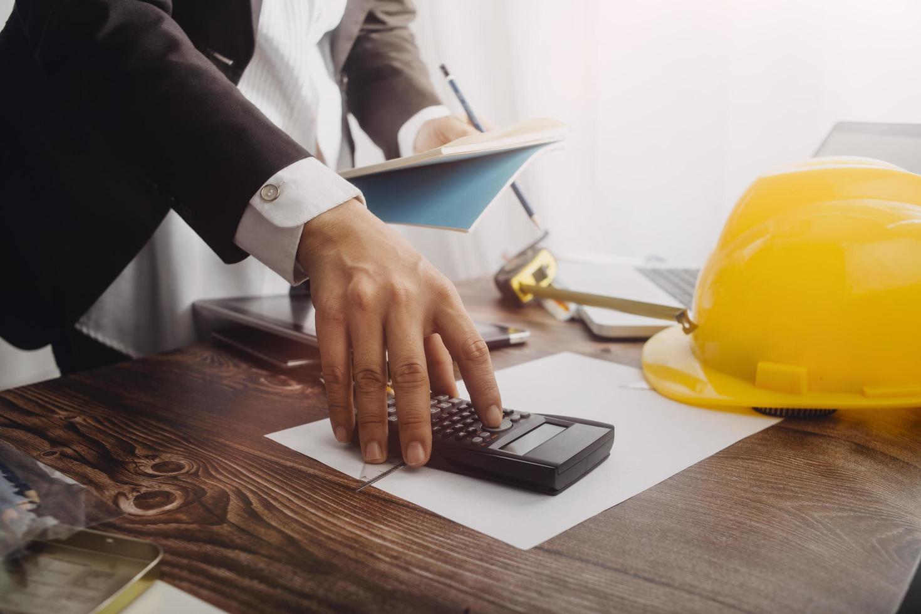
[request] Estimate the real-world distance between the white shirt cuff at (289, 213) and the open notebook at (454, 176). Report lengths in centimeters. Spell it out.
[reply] Fifteen centimetres.
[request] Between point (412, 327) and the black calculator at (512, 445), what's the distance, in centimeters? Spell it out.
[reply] Nine centimetres.
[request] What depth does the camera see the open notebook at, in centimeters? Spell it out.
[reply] Sixty-four centimetres.
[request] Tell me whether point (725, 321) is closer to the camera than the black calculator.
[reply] Nope.
